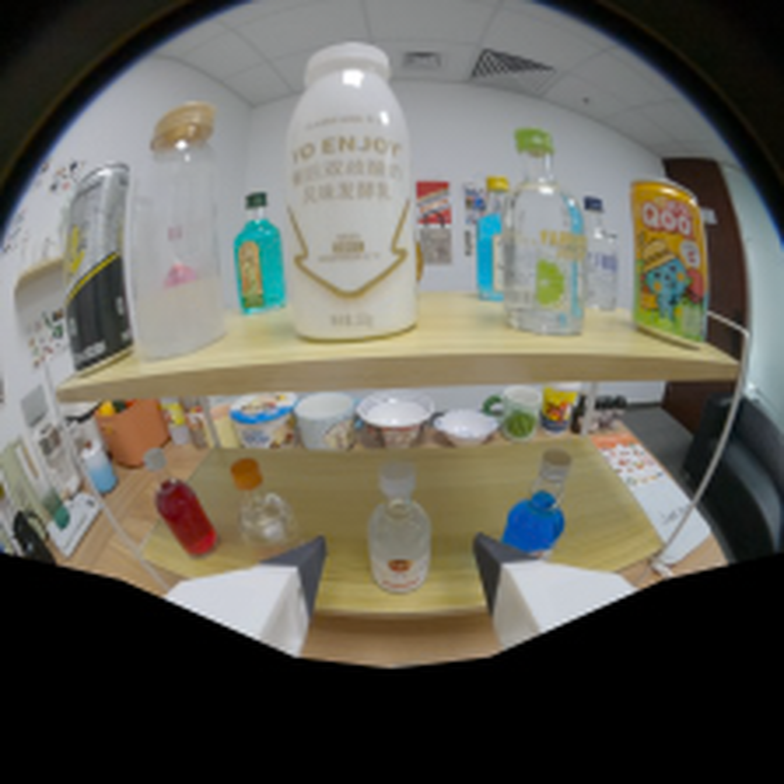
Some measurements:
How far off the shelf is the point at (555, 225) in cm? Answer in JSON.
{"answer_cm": 21.6}
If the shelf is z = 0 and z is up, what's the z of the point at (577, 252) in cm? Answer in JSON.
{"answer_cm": 20.6}
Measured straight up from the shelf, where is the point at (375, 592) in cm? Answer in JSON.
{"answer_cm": 0.0}
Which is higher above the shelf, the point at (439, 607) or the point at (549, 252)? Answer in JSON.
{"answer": "point at (549, 252)"}
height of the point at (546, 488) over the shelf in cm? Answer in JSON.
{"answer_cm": 8.2}
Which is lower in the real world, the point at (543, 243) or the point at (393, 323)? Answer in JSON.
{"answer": "point at (393, 323)"}
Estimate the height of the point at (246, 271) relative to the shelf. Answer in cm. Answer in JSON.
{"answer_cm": 20.4}
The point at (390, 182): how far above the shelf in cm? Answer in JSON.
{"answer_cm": 22.9}
